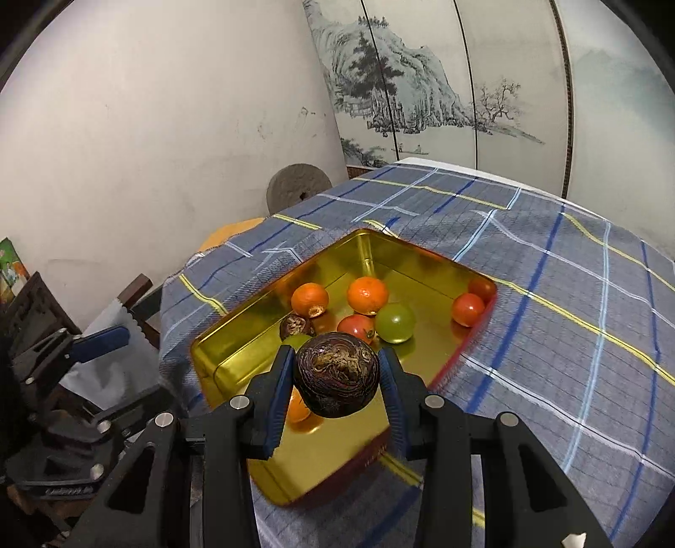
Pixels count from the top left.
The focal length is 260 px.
depth of the point at (206, 305): 0.27 m
distance camera to the point at (547, 365): 0.16 m
nearest pick (the point at (265, 89), the point at (299, 149)): the point at (265, 89)
the point at (542, 226) distance to camera: 0.29 m
the point at (219, 146) depth (from camera): 1.27 m
